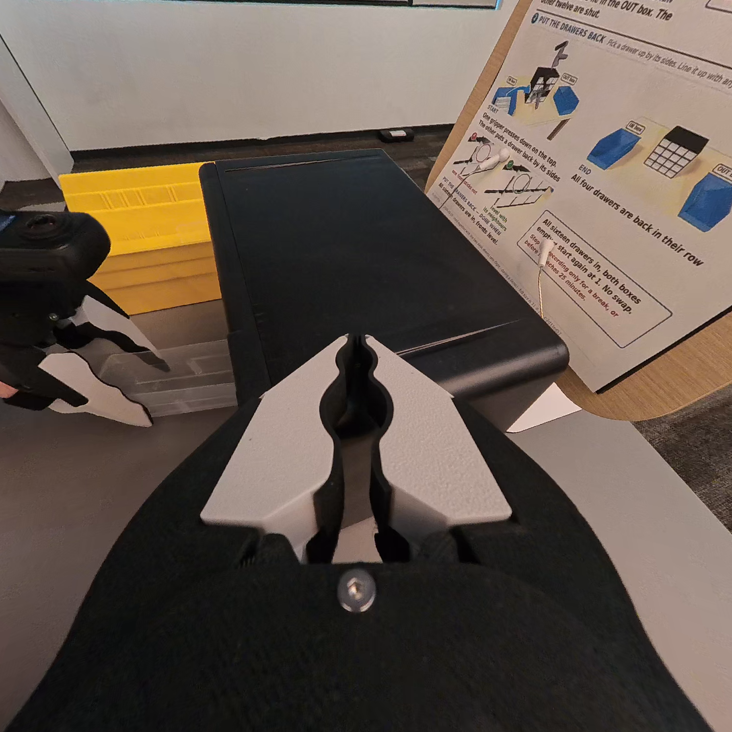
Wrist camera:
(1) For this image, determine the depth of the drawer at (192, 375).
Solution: 0.34 m.
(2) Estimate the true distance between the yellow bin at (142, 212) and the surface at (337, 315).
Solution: 0.53 m.
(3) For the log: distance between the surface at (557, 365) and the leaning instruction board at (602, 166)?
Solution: 0.17 m.
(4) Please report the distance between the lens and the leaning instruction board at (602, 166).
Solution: 0.24 m.
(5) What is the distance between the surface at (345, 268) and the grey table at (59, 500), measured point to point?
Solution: 0.35 m.
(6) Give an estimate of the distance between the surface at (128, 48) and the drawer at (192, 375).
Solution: 2.76 m.
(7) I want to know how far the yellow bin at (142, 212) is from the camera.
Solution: 0.51 m.
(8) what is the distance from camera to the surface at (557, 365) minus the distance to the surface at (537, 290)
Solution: -0.11 m.
